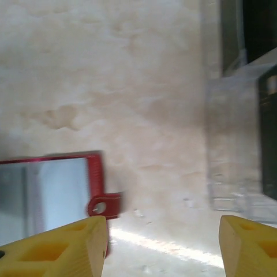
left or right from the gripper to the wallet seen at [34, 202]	left
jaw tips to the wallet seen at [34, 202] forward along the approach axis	0.124 m
